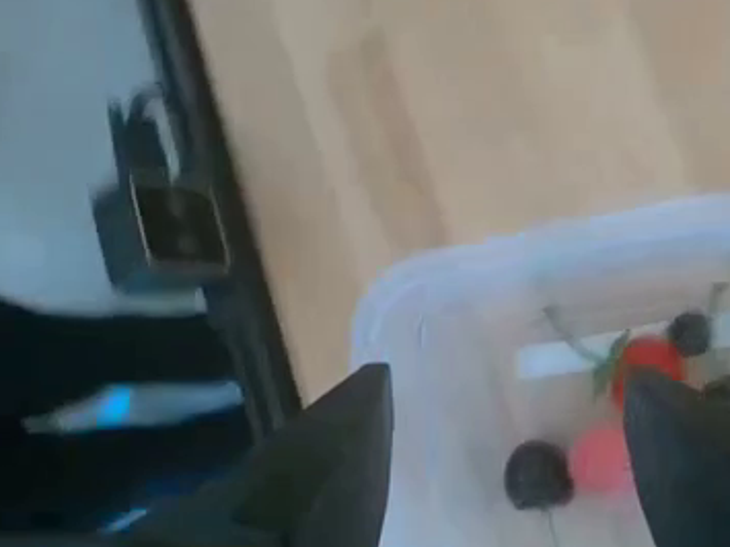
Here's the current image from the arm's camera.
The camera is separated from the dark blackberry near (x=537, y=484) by 24 centimetres.
